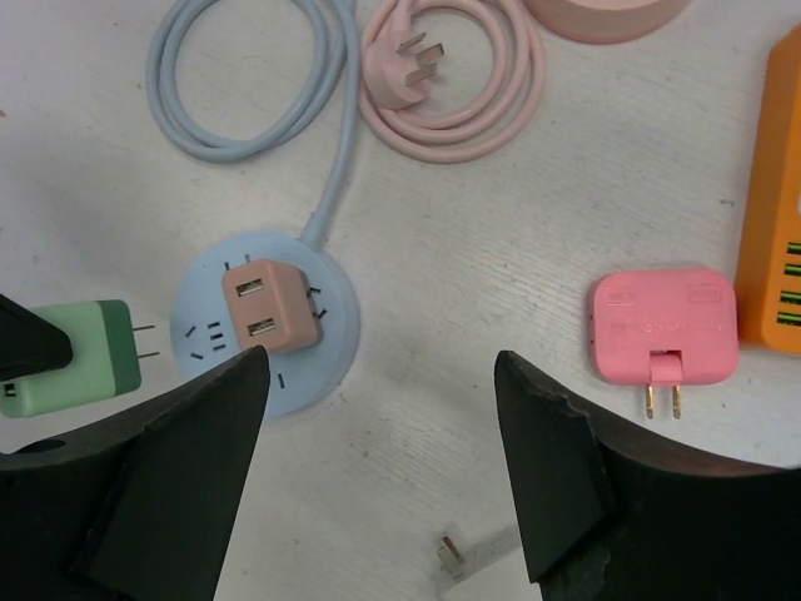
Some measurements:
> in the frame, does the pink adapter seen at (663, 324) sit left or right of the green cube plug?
Right.
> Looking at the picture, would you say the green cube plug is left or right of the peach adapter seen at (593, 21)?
Left.
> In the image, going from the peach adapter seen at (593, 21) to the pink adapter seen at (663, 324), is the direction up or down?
Down.
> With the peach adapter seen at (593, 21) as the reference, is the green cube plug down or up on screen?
Down.
